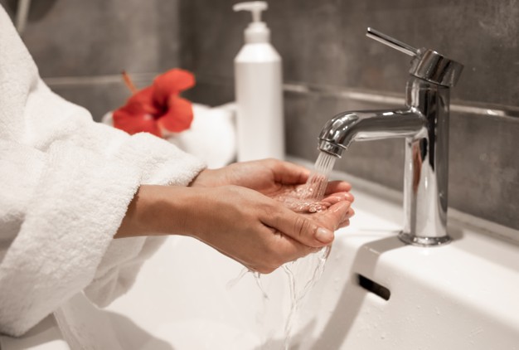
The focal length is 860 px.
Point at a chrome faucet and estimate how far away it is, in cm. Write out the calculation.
Position in the image: (416, 136)
Opposite edges: (400, 41), (421, 245)
Size in pixels = sqrt((421 - 400)^2 + (245 - 41)^2) = 205 px
True size ≈ 17.5 cm
Depth = focal length * true size / size in pixels = 860 * 17.5 / 205 = 73.4 cm
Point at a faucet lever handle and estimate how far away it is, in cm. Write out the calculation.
Position in the image: (424, 60)
Opposite edges: (367, 31), (457, 79)
Size in pixels = sqrt((457 - 367)^2 + (79 - 31)^2) = 102 px
True size ≈ 8.4 cm
Depth = focal length * true size / size in pixels = 860 * 8.4 / 102 = 70.8 cm
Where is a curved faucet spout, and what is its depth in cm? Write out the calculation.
Position in the image: (370, 128)
Opposite edges: (319, 136), (425, 119)
Size in pixels = sqrt((425 - 319)^2 + (136 - 119)^2) = 107 px
True size ≈ 8.8 cm
Depth = focal length * true size / size in pixels = 860 * 8.8 / 107 = 70.7 cm
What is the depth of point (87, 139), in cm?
75.3
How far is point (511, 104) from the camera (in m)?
0.74
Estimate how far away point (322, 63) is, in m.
0.98
